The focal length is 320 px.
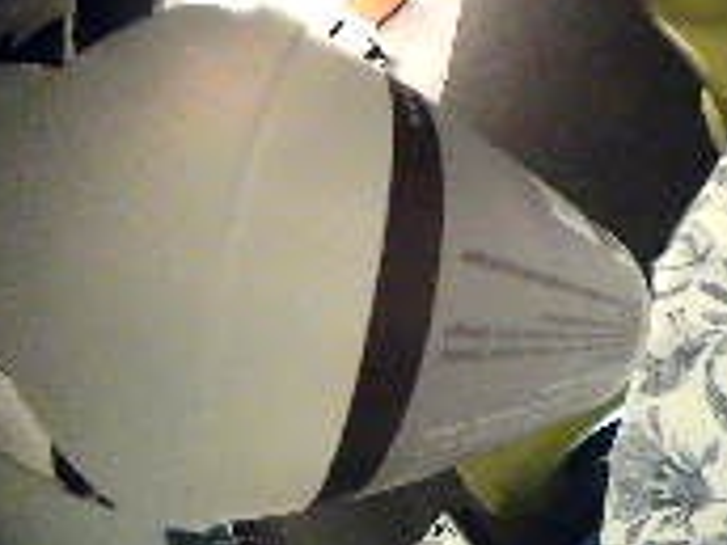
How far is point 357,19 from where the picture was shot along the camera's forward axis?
353.1cm

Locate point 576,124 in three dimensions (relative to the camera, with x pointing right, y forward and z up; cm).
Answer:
(80.0, 99.5, 61.7)

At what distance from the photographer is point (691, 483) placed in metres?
0.110

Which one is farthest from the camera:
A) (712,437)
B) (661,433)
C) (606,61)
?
(606,61)

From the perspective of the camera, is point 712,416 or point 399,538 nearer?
point 712,416

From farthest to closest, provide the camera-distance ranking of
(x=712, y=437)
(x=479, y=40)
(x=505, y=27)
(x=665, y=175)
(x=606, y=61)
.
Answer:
(x=479, y=40) > (x=505, y=27) > (x=606, y=61) > (x=665, y=175) > (x=712, y=437)

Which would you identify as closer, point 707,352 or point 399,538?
point 707,352

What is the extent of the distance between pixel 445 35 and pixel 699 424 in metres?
3.360

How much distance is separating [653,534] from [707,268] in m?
0.214

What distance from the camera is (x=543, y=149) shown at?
1.124m

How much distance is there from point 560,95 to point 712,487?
5.012 ft

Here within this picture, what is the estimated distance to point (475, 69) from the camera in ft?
5.990

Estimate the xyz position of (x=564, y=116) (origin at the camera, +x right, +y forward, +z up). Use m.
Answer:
(0.788, 1.064, 0.684)

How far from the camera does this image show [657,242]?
62.6 centimetres

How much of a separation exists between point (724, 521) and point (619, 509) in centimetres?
8.4

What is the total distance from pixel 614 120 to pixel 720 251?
43.36 inches

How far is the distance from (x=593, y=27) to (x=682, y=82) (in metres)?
0.682

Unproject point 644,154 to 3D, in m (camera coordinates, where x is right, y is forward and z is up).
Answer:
(0.869, 0.712, 0.409)

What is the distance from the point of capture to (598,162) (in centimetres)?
87.4

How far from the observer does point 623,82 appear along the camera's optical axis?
32.67 inches

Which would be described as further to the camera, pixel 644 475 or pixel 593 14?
pixel 593 14

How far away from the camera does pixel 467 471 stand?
0.641 meters

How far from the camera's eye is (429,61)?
2.563 m
